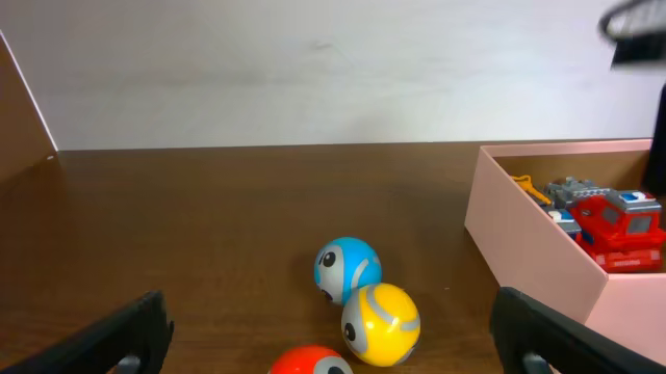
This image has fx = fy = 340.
What's the remaining forward stroke to the red toy truck, in centimetres? No need to be exact.
Roughly 17 centimetres.
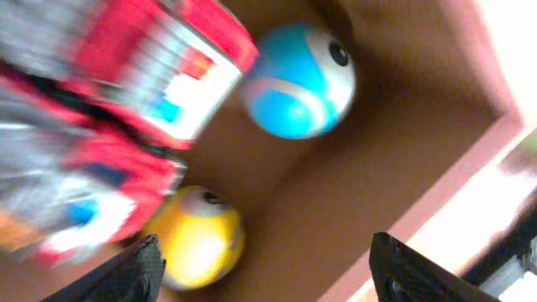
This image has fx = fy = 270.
What's the remaining forward stroke to the yellow ball at pixel <196, 226>, in centimetres? No need to be exact.
Roughly 4 centimetres.
